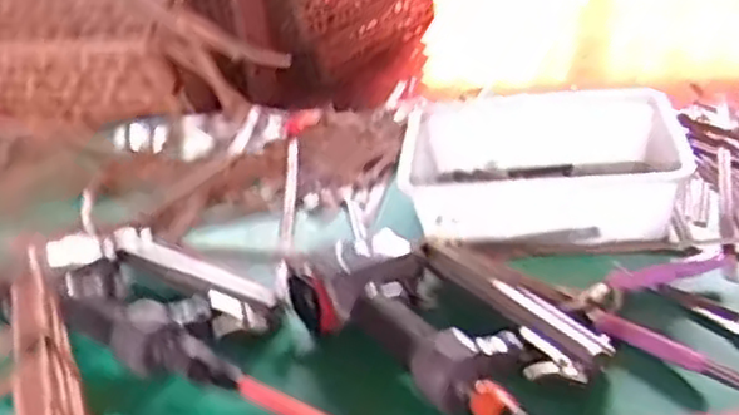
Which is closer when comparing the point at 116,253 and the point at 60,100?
the point at 116,253

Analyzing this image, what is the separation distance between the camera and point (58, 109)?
143.8 centimetres

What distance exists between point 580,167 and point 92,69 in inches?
30.89

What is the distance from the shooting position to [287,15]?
2.61 meters

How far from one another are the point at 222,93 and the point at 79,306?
589 mm

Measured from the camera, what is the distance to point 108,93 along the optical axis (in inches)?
54.53

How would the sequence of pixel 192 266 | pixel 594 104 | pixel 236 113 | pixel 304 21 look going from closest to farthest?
pixel 192 266 → pixel 594 104 → pixel 236 113 → pixel 304 21

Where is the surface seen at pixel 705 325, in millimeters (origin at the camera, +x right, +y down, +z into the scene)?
(269, 94, 709)

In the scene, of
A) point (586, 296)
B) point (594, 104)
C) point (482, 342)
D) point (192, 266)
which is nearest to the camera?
point (482, 342)

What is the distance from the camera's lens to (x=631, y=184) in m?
0.79

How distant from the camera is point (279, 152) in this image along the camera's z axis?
1.13m

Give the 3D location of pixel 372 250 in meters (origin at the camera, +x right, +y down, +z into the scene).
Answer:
(0.002, 0.038, 0.796)

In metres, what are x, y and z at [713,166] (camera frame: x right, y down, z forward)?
(0.364, -0.044, 0.931)

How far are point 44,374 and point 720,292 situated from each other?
52.8 centimetres

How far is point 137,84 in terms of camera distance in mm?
1360

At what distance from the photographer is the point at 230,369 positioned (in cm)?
71.1

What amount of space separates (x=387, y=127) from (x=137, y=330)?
20.45 inches

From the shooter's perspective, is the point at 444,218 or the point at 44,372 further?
the point at 444,218

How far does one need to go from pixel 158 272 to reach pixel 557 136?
0.45 metres

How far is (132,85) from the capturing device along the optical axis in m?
1.36

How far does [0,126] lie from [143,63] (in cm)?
22.3

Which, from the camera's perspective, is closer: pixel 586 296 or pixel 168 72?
pixel 586 296

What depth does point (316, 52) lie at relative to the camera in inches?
108.36
